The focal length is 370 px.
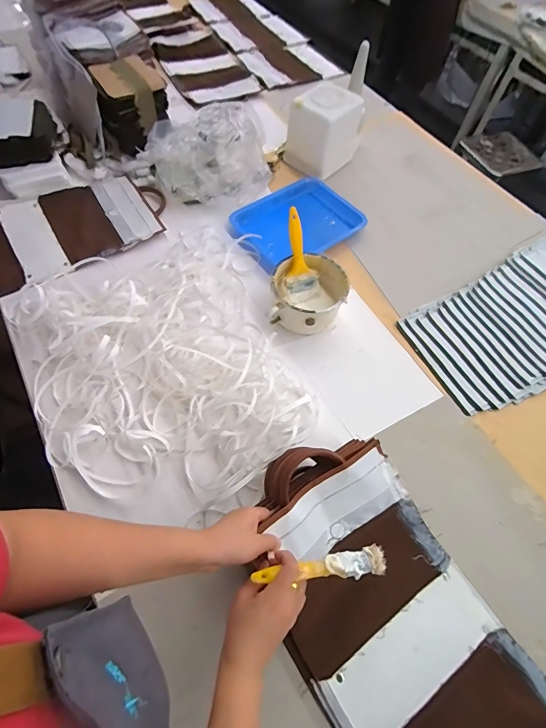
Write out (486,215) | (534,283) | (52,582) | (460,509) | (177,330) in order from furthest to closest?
(486,215) > (534,283) > (177,330) > (460,509) > (52,582)

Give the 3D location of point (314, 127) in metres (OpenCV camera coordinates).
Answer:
(0.103, -0.594, 0.920)

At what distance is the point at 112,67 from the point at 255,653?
1.238 metres

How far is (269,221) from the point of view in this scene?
937 millimetres

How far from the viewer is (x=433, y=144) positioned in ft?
3.742

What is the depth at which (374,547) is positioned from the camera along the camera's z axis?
44.6 centimetres

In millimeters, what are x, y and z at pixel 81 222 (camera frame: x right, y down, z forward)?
(-461, -342, 883)

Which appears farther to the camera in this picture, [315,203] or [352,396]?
[315,203]

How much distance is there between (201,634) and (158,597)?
0.077m

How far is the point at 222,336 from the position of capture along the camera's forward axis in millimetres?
722

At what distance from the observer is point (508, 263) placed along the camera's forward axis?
878 mm

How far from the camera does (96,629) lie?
0.246 metres

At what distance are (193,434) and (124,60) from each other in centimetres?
95.4

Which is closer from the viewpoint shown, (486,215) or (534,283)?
(534,283)

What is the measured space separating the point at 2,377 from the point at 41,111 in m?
0.697

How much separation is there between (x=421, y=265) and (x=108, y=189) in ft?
2.642

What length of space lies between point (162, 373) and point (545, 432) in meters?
0.712

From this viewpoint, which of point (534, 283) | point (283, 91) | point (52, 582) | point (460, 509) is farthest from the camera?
point (283, 91)

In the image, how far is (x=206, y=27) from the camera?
143.6 cm

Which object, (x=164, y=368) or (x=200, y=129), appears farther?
(x=200, y=129)

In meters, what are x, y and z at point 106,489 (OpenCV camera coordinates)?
(-0.258, 0.194, 0.567)

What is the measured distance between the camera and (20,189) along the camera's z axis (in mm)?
882

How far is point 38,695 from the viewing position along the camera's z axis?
0.615 feet
